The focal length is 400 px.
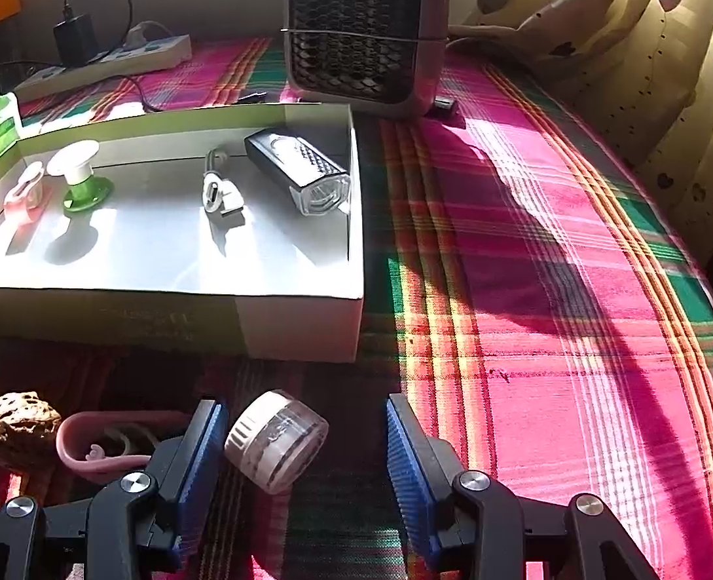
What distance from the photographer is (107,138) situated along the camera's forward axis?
21.2 cm

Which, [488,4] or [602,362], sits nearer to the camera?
[602,362]

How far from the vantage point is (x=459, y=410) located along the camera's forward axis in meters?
0.134

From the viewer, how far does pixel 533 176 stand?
24.4cm

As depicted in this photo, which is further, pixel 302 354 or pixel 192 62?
pixel 192 62

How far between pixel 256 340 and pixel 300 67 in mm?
222

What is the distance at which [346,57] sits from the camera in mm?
247

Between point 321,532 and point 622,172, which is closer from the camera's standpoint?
point 321,532

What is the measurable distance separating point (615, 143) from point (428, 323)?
1.980ft

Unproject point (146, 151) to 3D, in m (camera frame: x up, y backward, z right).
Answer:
(0.091, -0.222, -0.131)

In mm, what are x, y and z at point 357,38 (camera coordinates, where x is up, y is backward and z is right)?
(169, -234, 6)

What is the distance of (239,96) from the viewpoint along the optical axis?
0.303 m

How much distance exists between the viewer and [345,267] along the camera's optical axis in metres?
0.172

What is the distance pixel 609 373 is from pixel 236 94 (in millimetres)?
333

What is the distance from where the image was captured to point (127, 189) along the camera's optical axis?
208mm

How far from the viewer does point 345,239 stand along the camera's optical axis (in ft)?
0.605

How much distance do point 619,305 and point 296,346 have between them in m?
0.161

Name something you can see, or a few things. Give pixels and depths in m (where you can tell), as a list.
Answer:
- plaid cloth [533,322]: 0.163 m
- small grey fan heater [366,34]: 0.228 m
- shallow green-edged box [297,322]: 0.123 m
- small clear jar [277,440]
